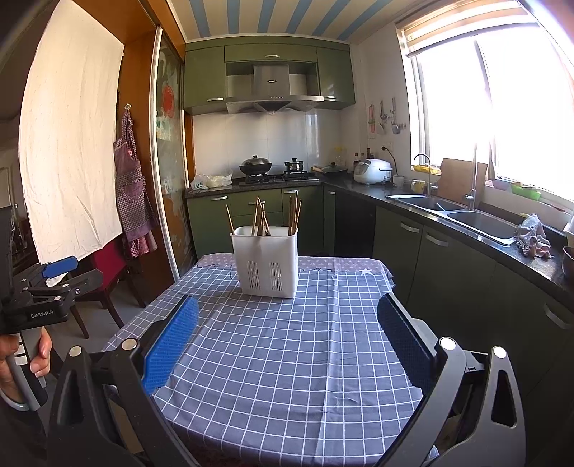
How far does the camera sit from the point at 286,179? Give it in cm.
Its depth is about 207.0 cm.
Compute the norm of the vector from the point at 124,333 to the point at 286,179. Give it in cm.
Close to 190.8 cm.
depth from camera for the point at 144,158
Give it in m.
About 1.168 m from the camera.
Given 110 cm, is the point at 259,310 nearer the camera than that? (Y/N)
Y
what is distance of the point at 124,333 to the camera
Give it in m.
It's about 0.367 m away.
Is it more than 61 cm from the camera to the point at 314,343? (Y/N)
N
